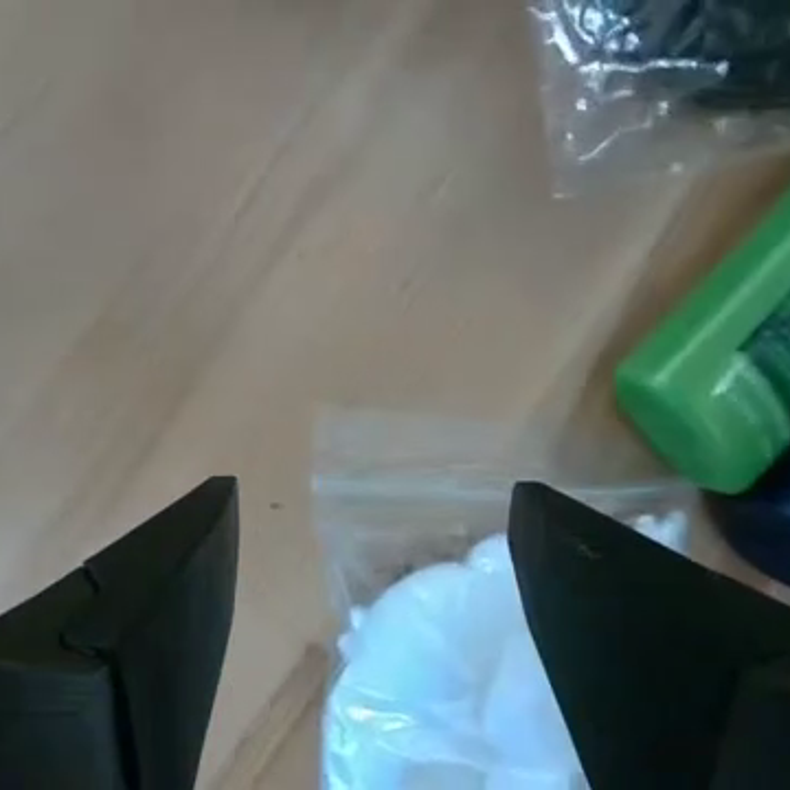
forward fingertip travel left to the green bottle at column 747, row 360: 4 centimetres
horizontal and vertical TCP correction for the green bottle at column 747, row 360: 8 centimetres to the right, 2 centimetres up
